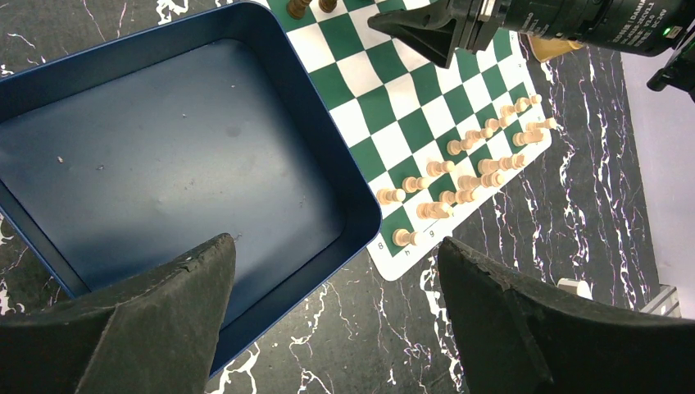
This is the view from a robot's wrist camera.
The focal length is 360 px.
Along where the gripper points, the separation between its tips and the blue tray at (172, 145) is 11 centimeters.
Relative to the gripper, the blue tray is on the left.
